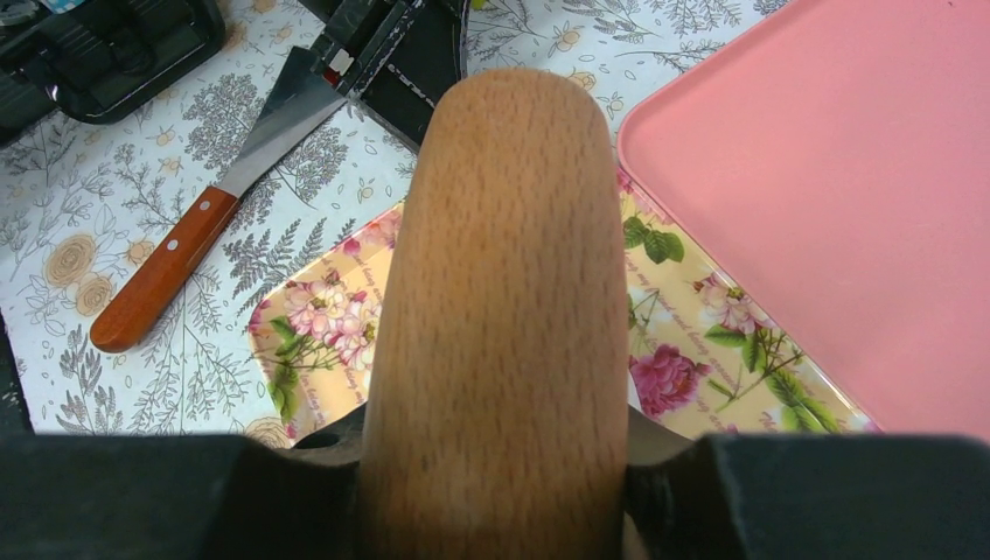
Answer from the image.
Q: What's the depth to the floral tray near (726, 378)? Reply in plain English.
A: The z-distance from the camera to the floral tray near (726, 378) is 22.8 centimeters.
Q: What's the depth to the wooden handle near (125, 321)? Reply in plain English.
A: The z-distance from the camera to the wooden handle near (125, 321) is 28.9 centimeters.
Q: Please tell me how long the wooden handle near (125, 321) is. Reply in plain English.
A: Tip to tip, the wooden handle near (125, 321) measures about 11.4 centimeters.
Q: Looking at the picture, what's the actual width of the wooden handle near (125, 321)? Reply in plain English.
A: The wooden handle near (125, 321) measures 2.5 centimeters across.
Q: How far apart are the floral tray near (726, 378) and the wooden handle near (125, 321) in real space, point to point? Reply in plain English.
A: The vector from the floral tray near (726, 378) to the wooden handle near (125, 321) has a length of 32.6 centimeters.
